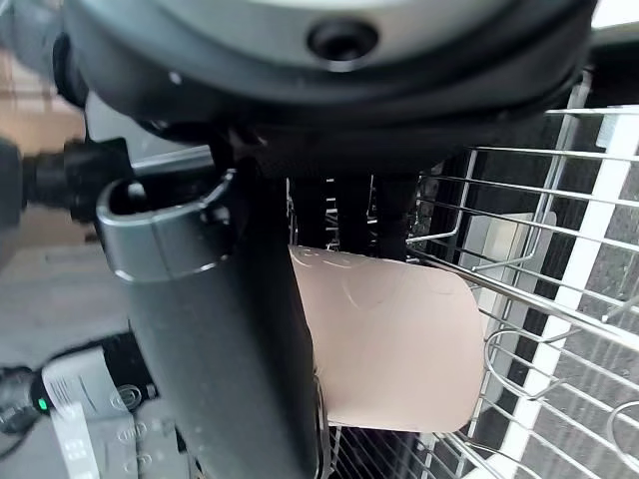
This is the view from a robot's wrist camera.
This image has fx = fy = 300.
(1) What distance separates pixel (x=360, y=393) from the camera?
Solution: 10.4 cm
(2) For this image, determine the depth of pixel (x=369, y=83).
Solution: 5.0 cm
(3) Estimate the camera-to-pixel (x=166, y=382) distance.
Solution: 6.4 cm
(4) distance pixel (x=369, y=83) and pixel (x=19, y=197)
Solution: 15.6 cm
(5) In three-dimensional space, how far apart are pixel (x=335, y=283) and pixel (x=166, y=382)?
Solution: 6.0 cm
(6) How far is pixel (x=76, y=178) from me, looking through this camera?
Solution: 12.3 cm
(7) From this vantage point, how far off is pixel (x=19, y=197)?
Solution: 12.7 cm
